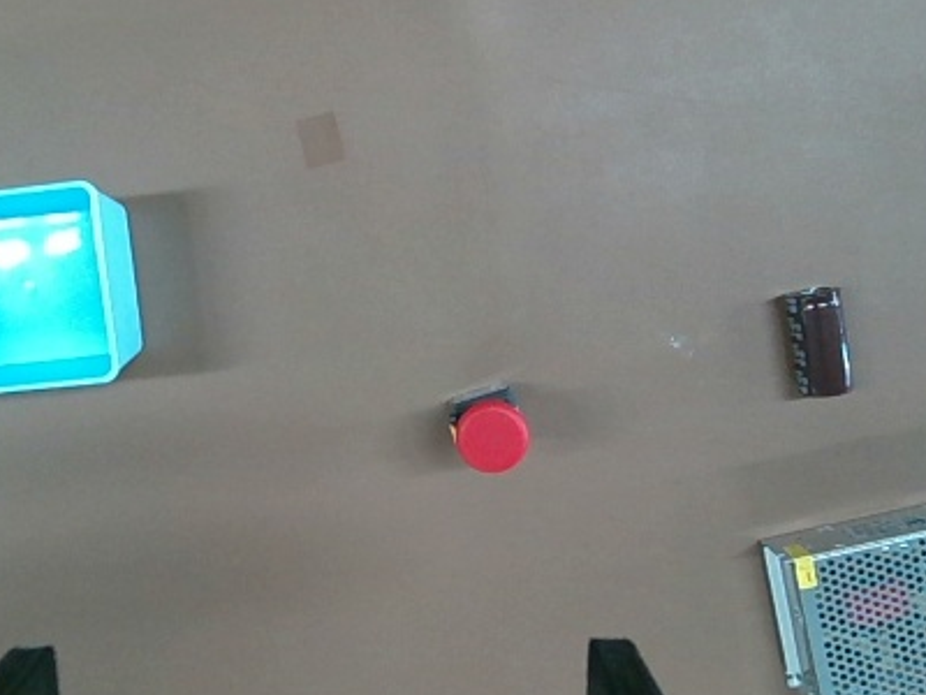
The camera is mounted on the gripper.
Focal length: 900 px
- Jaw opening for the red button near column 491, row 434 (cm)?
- It measures about 4.1 cm.
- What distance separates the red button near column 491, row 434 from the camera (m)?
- 0.477 m.
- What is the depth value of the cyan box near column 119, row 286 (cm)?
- Estimated at 50.8 cm.
